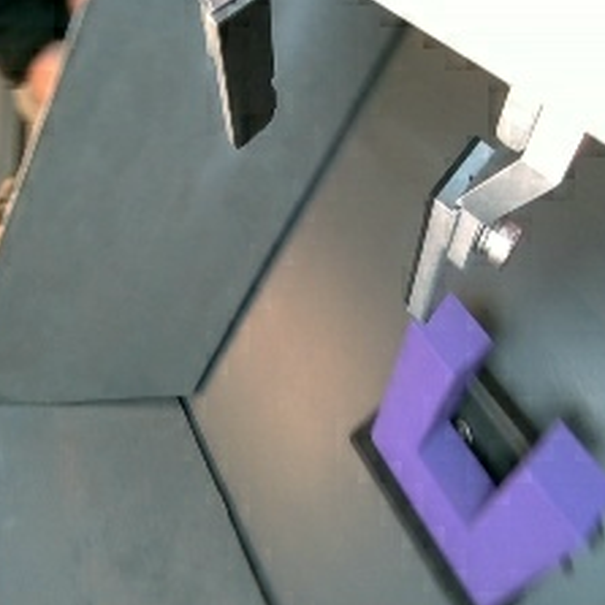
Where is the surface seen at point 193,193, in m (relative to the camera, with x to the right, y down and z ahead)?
(-0.094, -0.071, 0.367)

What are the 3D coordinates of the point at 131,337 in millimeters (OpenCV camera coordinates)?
(-164, 25, 409)

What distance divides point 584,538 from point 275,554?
257 mm

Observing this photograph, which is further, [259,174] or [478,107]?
[259,174]

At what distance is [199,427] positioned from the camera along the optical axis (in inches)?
16.89

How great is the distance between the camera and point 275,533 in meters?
0.367

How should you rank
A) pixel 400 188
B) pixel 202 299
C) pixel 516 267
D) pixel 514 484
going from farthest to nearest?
1. pixel 202 299
2. pixel 400 188
3. pixel 516 267
4. pixel 514 484

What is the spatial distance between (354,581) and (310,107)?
28.2 centimetres

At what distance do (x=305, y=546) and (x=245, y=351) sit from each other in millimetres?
138

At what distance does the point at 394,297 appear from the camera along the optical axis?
0.320 metres

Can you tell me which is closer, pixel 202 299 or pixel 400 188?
pixel 400 188

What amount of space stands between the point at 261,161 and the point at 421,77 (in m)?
0.138

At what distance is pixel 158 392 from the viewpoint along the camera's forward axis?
426 mm

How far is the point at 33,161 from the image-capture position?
35.7 cm

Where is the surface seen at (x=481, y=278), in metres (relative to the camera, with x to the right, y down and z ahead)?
(0.122, -0.013, 0.285)

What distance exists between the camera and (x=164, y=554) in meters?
0.374

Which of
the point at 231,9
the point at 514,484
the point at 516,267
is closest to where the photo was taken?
the point at 231,9

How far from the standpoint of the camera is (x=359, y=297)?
0.337m

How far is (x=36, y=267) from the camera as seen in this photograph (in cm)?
38.6

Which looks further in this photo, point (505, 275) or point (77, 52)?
point (77, 52)

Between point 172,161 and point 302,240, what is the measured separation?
0.122 m

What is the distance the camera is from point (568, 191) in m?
0.259

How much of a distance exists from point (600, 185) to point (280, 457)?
278mm
